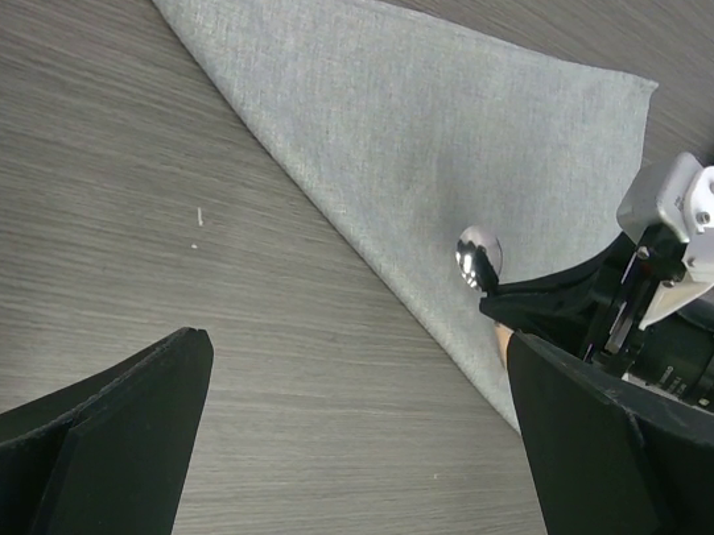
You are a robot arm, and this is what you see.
In this picture, how far from the camera is the spot at (174, 427)?
The spot at (174, 427) sits about 0.121 meters away.
what is distance between the spot at (518, 514) and the spot at (396, 195)
Approximately 0.320 meters.
Depth check: which is nearer the camera, the spot at (176, 129) or the spot at (506, 73)?
Closer: the spot at (176, 129)
Is the distance from the camera to the spot at (518, 514) smaller than the distance from the camera to the spot at (363, 100)? Yes or no?
no
What's the distance from my viewpoint to the spot at (396, 195)?
The spot at (396, 195) sits about 0.372 meters away.
The spot at (506, 73) from the spot at (485, 3), distance?
The distance is about 0.055 meters.
Give me the direct distance from the spot at (176, 129) to the spot at (174, 427).
Close to 0.219 meters.
